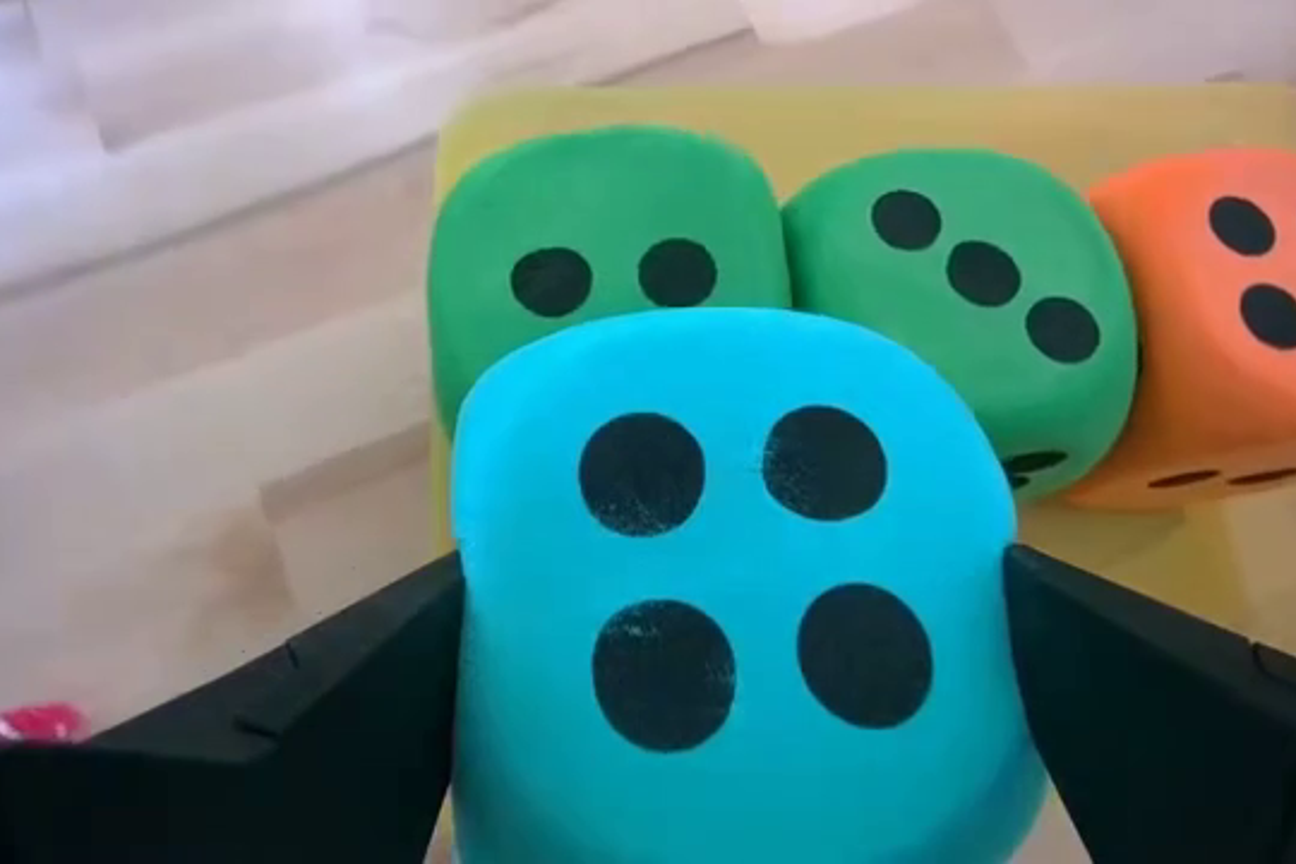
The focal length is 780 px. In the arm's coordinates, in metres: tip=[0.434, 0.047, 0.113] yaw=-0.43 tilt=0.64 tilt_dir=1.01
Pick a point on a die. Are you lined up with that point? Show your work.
Die: at (726, 598)
Spot straight below the gripper: (746, 573)
Gap right in the picture ≈ -0.006 m
Gap up in the picture ≈ -0.005 m
Picture right, in the arm's axes = (cos(yaw), sin(yaw)) = (cos(-0.43), sin(-0.43)) = (0.909, -0.417)
Picture up, in the arm's axes = (-sin(yaw), cos(yaw)) = (0.417, 0.909)
Move = gap right · picture right + gap up · picture up = -0.006 · (0.909, -0.417) + (-0.005) · (0.417, 0.909) = (-0.008, -0.002) m
New position = tip + move = (0.434, 0.047) + (-0.008, -0.002) = (0.426, 0.045) m
Length of the move = √((-0.008)² + (-0.002)²) = 0.008 m
Lined up (within 0.02 m)? 0.008 < 0.02, so yes
